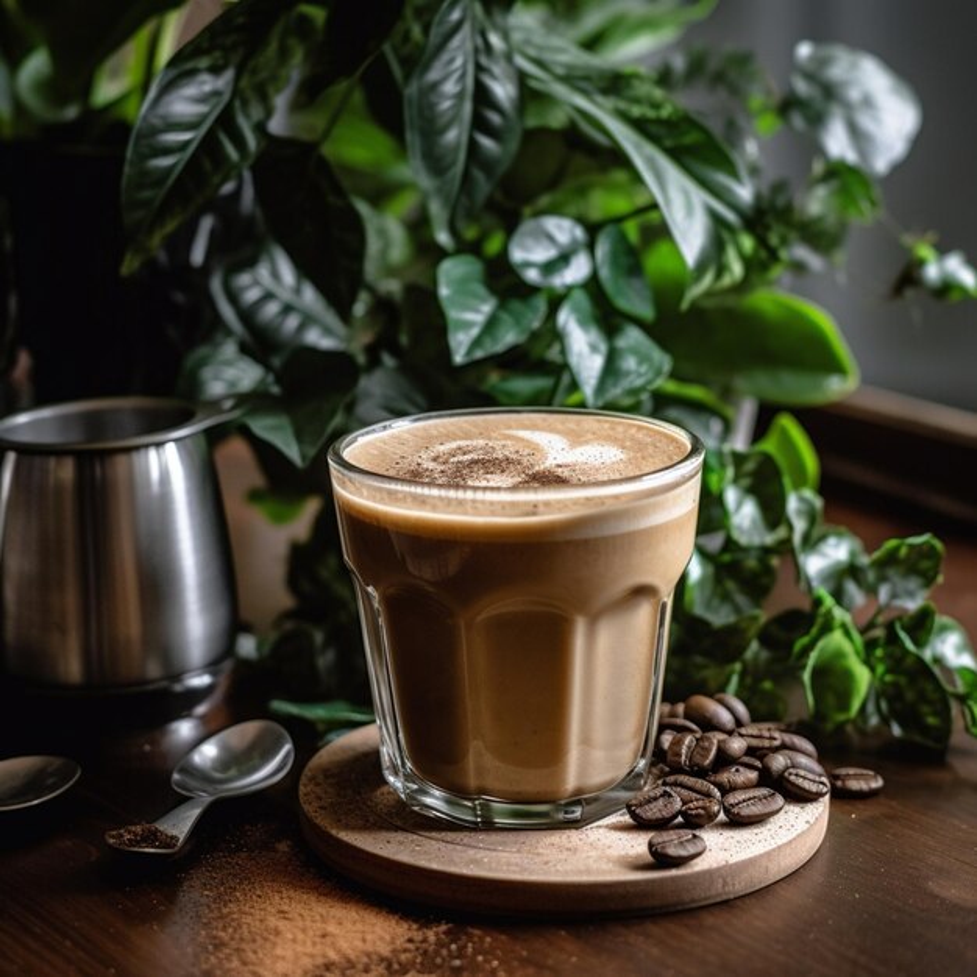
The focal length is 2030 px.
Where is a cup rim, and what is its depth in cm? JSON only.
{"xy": [522, 490], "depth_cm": 44.8}
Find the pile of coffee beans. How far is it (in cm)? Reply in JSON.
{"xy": [729, 774], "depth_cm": 48.3}
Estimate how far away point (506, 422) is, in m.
0.516
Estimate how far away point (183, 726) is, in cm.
55.2
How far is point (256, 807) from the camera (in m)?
0.500
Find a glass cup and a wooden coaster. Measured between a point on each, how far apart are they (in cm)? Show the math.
Glass cup: pixel (517, 615), depth ≈ 46.6 cm
Wooden coaster: pixel (528, 857), depth ≈ 45.6 cm
Difference in the image plane ≈ 5.4 cm
Depth difference = 46.6 − 45.6 = 1.0 cm
Total distance = √(difference in the image plane² + depth difference²) = √(5.4² + 1.0²) = 5.5 cm
